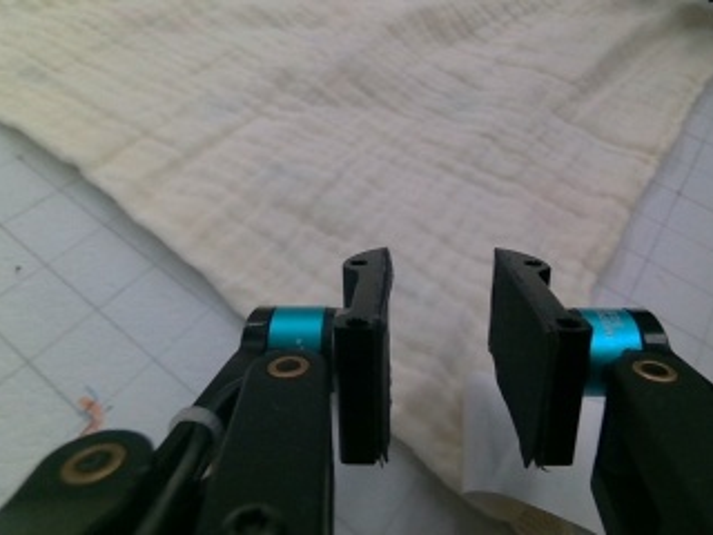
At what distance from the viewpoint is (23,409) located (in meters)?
0.121

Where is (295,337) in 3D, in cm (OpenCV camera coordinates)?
(-1.0, 1.1, 8.0)

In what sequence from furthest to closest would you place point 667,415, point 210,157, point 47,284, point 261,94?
1. point 261,94
2. point 210,157
3. point 47,284
4. point 667,415

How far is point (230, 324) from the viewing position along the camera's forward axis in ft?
0.446

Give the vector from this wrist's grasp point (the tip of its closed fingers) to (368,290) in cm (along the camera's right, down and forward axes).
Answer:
(-1.6, -0.3, -2.9)

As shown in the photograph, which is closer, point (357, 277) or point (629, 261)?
point (357, 277)

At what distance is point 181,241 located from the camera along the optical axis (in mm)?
153

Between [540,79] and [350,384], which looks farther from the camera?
[540,79]

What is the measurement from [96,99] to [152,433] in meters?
0.138

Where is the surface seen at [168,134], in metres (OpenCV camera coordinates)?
(-0.068, -0.048, 0.182)

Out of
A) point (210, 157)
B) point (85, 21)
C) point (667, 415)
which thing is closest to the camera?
point (667, 415)

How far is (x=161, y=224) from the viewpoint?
156 mm

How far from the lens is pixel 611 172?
0.178 meters

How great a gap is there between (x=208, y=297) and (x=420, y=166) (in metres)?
0.087

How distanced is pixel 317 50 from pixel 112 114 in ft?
0.295

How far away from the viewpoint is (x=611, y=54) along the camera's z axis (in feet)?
0.748

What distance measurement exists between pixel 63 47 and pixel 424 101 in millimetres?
154

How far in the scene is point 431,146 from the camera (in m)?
0.183

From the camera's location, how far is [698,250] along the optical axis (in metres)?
0.156

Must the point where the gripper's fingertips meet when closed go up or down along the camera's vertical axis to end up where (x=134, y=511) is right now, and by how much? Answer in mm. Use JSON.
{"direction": "down", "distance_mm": 18}

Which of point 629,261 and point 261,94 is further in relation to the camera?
point 261,94

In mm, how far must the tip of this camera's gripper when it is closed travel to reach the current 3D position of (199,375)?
64

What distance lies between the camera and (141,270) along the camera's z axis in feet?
0.479

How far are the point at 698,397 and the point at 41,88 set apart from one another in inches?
9.11

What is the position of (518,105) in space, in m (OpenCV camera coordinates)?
(0.069, -0.069, 0.200)

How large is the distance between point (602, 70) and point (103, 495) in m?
0.250

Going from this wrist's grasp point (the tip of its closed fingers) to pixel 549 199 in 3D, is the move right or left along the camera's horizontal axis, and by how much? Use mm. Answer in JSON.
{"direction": "right", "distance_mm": 50}
